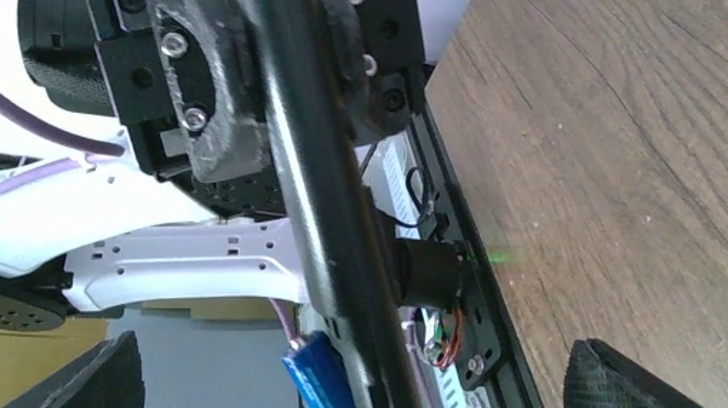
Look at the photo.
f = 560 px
To get my fingers lined up with the blue loaded battery, which way and how far do I move sideways? Answer in a sentence. Centering the tool tip on the blue loaded battery calls for a sideways translation of 1.2 cm left.
What's the camera depth reading for the blue loaded battery? Answer in a sentence. The range from the camera to the blue loaded battery is 11.0 cm.
